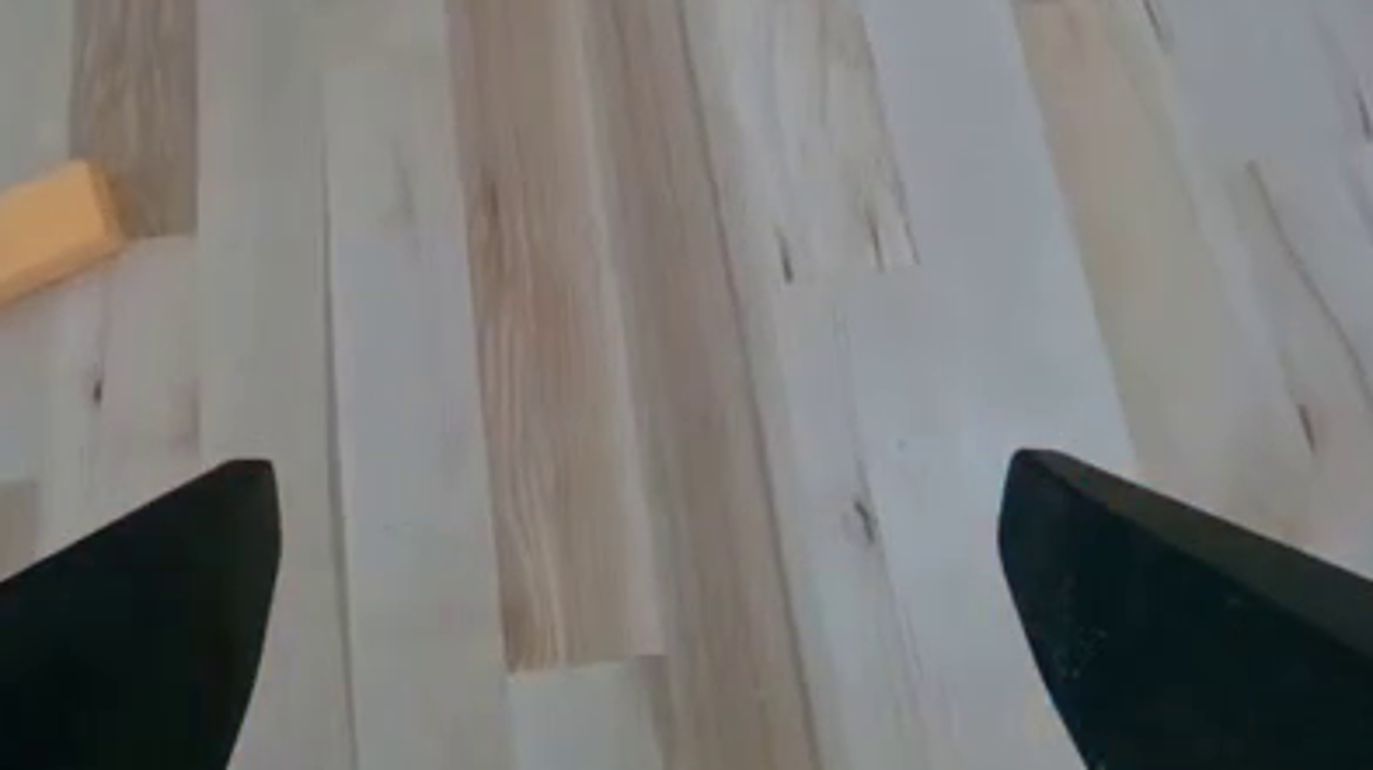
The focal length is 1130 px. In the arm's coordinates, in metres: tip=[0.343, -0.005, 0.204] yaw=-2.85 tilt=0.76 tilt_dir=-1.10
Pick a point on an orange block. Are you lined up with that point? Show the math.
Orange block: pixel (8, 249)
Where the gripper would land, going straight down: (705, 680)
Gap right in the image ≈ -0.212 m
Gap up in the image ≈ 0.129 m
Image right, in the arm's axes = (cos(yaw), sin(yaw)) = (cos(-2.85), sin(-2.85)) = (-0.958, -0.287)
Image up, in the arm's axes = (-sin(yaw), cos(yaw)) = (0.287, -0.958)
Move = gap right × image right + gap up × image up = -0.212 × (-0.958, -0.287) + 0.129 × (0.287, -0.958) = (0.240, -0.063) m
Goal = tip + move = (0.343, -0.005) + (0.240, -0.063) = (0.583, -0.068) m
Length of the move = √(0.240² + (-0.063)²) = 0.248 m
Lined up (within 0.02 m)? 0.248 ≥ 0.02, so no
